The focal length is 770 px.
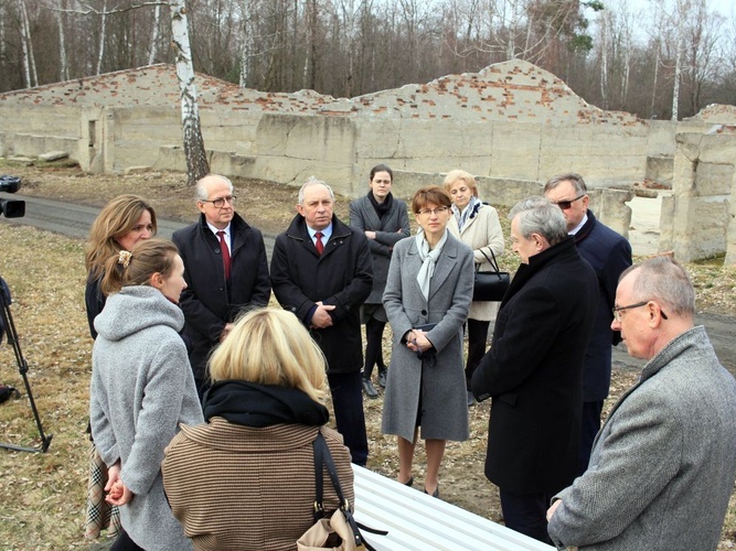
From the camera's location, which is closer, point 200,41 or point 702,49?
point 200,41

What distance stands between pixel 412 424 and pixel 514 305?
1.23m

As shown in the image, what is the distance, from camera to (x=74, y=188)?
18.7 meters

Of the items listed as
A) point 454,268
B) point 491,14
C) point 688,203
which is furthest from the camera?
point 491,14

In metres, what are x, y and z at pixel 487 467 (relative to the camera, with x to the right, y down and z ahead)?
(0.55, 0.88, 3.55)

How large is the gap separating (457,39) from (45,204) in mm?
26573

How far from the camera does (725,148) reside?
40.9 ft

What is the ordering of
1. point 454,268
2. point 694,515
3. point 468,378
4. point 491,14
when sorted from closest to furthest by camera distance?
1. point 694,515
2. point 454,268
3. point 468,378
4. point 491,14

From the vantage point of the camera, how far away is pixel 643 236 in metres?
15.5

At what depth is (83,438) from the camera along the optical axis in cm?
537

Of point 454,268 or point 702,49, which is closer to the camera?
point 454,268

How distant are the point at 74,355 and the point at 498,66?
1517cm

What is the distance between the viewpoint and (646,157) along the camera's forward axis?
23.6 m

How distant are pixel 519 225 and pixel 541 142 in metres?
17.1

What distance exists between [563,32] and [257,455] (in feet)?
122

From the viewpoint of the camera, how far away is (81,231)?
1342cm

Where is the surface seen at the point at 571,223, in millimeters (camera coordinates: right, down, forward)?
(1142, -295, 4352)

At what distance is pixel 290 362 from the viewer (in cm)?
239

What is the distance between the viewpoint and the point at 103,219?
3919mm

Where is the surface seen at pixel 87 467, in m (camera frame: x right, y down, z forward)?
(-1.80, 1.24, 4.97)

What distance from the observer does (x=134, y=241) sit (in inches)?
156

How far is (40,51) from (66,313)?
1340 inches

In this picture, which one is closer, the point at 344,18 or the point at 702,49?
the point at 344,18
